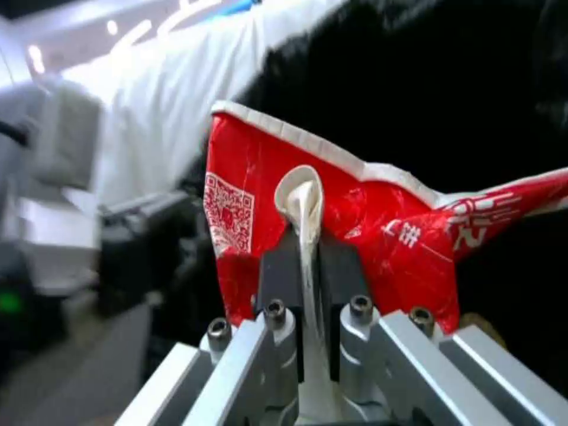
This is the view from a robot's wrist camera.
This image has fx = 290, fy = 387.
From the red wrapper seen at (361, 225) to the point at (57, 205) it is 16.0 centimeters.
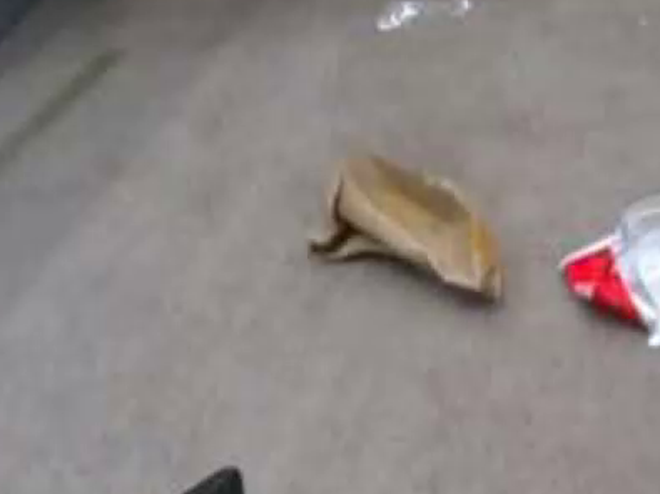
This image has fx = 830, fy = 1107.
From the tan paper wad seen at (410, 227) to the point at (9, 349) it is 33.6 centimeters.
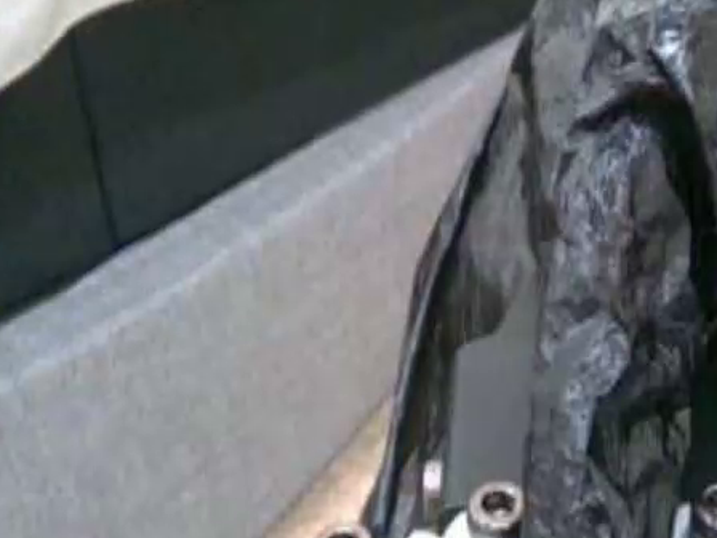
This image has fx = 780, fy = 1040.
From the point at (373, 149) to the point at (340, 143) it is 2.7 centimeters.
